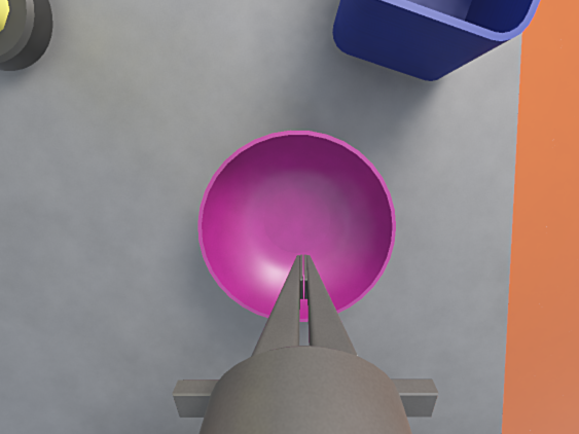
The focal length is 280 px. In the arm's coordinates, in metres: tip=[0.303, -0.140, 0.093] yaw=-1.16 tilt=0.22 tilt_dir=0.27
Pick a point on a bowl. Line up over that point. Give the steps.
Bowl: at (294, 216)
Going straight down, the gripper lands at: (300, 229)
Error right in the image ≈ -0.006 m
Error up in the image ≈ 0.012 m
Image right, in the arm's axes = (cos(yaw), sin(yaw)) = (cos(-1.16), sin(-1.16)) = (0.399, -0.917)
Image up, in the arm's axes = (-sin(yaw), cos(yaw)) = (0.917, 0.399)
Move = error right × image right + error up × image up = -0.006 × (0.399, -0.917) + 0.012 × (0.917, 0.399) = (0.009, 0.010) m
Target = tip + move = (0.303, -0.140) + (0.009, 0.010) = (0.312, -0.130) m
Length of the move = √(0.009² + 0.010²) = 0.013 m
Lined up before moving (within 0.02 m)? 0.013 < 0.02, so yes
